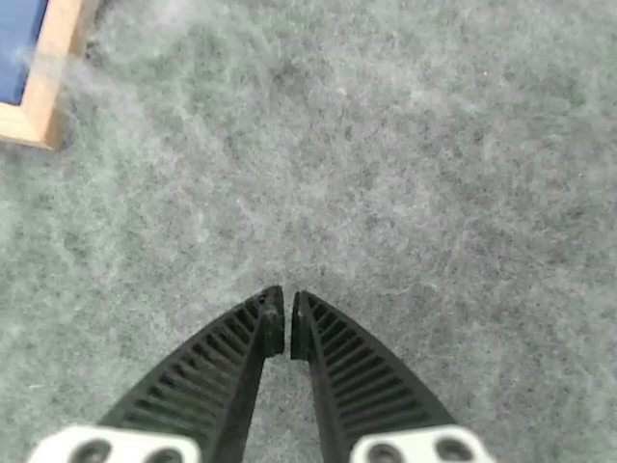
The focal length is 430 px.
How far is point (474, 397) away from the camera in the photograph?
13.6 cm

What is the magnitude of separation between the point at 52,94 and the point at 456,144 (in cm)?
12.5

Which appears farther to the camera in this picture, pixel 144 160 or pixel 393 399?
pixel 144 160

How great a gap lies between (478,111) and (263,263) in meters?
0.086

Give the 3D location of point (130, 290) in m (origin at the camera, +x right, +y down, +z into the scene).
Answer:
(-0.057, 0.018, 0.133)

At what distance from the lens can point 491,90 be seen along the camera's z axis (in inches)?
5.66

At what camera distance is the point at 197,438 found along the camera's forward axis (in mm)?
78

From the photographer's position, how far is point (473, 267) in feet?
0.455

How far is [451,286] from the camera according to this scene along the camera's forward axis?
5.43 inches

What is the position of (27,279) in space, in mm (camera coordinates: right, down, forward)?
(-88, 14, 132)

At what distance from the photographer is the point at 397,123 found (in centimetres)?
14.1

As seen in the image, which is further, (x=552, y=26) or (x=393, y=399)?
(x=552, y=26)

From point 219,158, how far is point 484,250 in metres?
0.089

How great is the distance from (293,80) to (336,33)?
2.1 centimetres

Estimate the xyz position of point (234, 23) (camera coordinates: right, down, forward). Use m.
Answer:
(-0.027, -0.067, 0.140)

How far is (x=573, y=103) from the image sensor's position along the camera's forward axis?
0.145 meters

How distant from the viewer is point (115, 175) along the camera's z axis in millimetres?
135

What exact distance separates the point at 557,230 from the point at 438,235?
0.039m

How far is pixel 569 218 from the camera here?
141mm

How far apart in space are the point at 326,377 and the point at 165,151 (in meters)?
0.086

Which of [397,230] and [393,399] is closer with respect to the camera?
[393,399]
